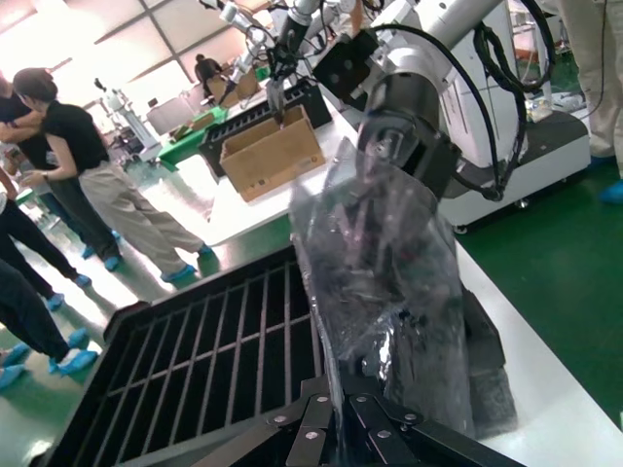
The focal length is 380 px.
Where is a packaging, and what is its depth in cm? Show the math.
Location: (265, 156)
Endpoints: (227, 175), (313, 132)
Size in pixels = √((313 − 227)² + (175 − 132)²) = 96 px
Actual size ≈ 30.5 cm
Depth = focal length × actual size / size in pixels = 380 × 30.5 / 96 = 120.7 cm
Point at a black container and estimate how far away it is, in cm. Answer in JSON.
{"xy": [304, 94], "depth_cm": 154.5}
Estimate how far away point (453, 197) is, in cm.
155.3
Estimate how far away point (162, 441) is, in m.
0.478
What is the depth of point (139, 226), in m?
2.507
